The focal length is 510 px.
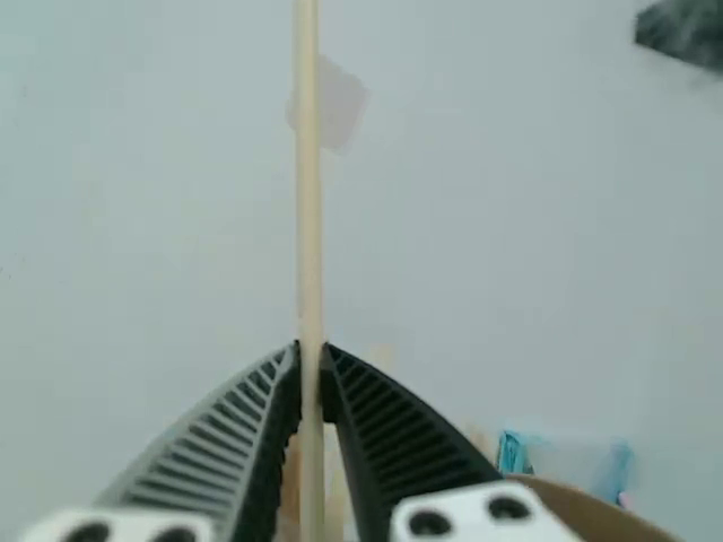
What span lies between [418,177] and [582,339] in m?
0.272

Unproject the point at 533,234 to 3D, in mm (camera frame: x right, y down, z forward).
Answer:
(166, -37, 492)

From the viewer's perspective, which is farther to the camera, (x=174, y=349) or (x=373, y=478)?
(x=174, y=349)

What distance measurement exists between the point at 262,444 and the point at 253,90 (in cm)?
30.9

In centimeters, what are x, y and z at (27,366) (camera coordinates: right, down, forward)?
(-20.4, 5.7, 31.3)

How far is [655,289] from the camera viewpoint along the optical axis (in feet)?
1.934

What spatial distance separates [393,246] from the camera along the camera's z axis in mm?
424

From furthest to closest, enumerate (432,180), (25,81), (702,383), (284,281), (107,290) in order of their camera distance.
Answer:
(702,383) > (432,180) > (284,281) > (107,290) > (25,81)

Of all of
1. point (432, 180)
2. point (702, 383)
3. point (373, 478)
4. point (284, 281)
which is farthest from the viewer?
point (702, 383)

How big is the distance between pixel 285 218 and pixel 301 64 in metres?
0.110

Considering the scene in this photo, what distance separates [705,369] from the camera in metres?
0.631

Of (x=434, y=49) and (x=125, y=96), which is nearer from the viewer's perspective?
(x=125, y=96)

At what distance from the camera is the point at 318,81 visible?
0.374 m

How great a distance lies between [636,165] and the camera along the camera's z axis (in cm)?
54.8

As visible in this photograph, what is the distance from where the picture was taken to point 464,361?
1.568ft

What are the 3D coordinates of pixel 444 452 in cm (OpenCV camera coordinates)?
(1.5, 3.2, 9.2)

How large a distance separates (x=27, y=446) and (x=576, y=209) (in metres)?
0.499

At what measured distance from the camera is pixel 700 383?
63.1 centimetres

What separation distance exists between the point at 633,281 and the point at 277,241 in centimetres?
41.5

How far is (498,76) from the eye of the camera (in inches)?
17.58

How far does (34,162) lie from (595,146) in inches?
18.97

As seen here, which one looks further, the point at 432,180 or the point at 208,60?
the point at 432,180

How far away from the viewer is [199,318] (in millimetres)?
359
